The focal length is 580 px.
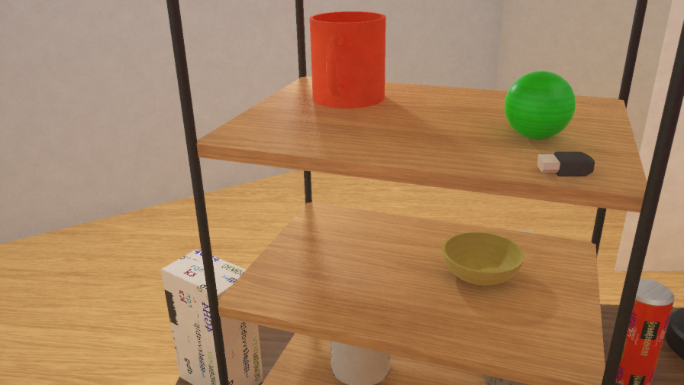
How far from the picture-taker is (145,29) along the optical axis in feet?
8.52

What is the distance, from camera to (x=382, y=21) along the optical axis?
585mm

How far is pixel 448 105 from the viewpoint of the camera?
60.4 centimetres

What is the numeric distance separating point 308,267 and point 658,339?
426 millimetres

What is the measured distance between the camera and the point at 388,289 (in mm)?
609

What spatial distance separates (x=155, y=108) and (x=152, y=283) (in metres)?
0.89

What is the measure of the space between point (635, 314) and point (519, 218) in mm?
2099

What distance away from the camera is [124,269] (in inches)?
93.95

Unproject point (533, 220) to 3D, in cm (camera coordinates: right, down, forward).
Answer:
(89.0, 13.0, 270.6)

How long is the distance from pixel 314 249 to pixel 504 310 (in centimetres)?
22.8

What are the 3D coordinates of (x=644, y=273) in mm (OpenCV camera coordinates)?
(1194, 318, 2295)

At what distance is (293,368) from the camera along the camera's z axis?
2.475 feet

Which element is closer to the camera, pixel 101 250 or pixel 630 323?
pixel 630 323

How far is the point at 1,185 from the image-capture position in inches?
98.89

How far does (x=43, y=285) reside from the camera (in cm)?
229.1

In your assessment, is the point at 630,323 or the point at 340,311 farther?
the point at 630,323

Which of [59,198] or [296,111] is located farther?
[59,198]
